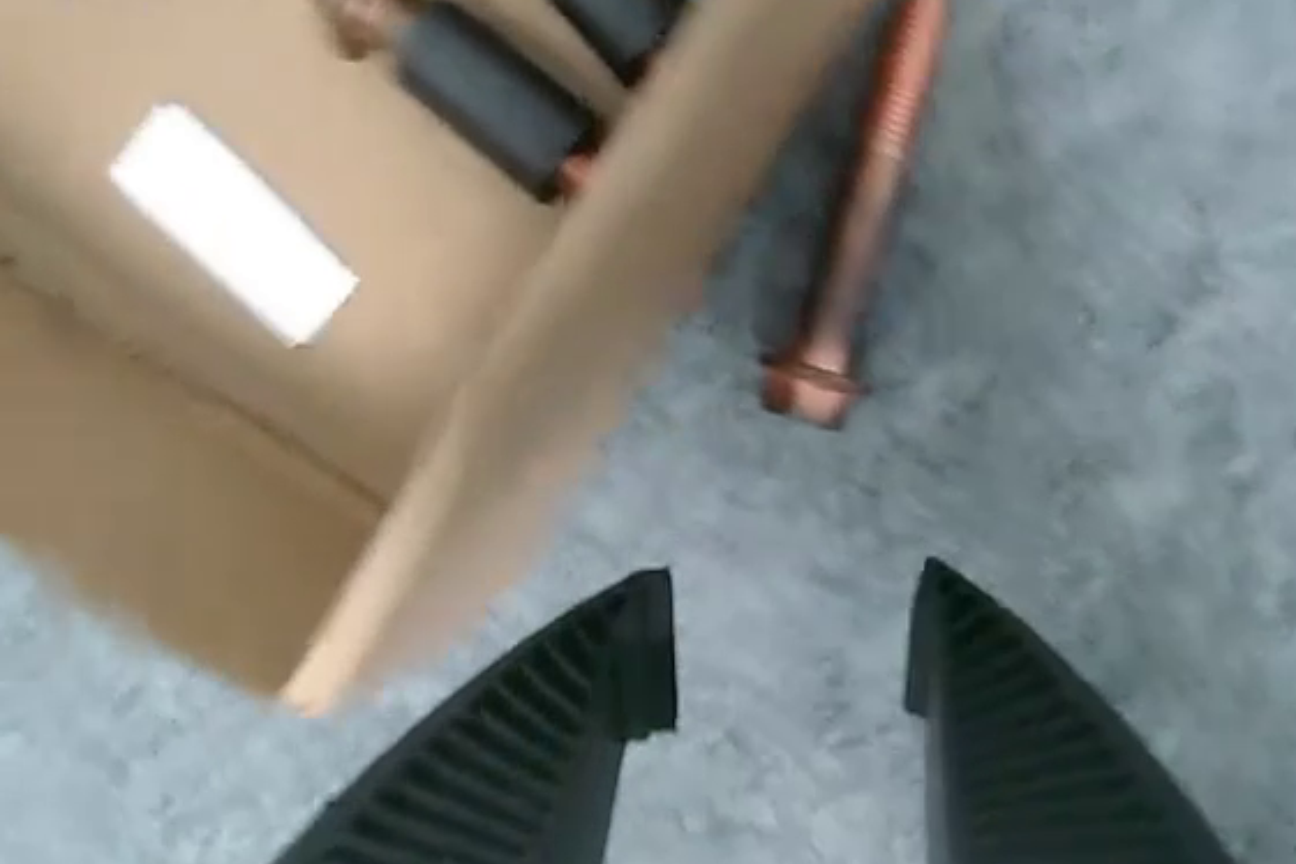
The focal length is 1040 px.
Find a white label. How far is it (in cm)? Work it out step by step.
Pixel: (234, 220)
Endpoints: (135, 134), (331, 316)
Apparent size = √((331 − 135)² + (316 − 134)²) = 267 px
Physical size ≈ 5.1 cm
Depth = focal length × physical size / apparent size = 1040 × 5.1 / 267 = 19.9 cm
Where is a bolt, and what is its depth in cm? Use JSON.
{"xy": [855, 216], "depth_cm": 17.0}
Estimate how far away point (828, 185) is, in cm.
18.1
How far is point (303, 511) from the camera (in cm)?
18.3
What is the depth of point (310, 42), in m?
0.192
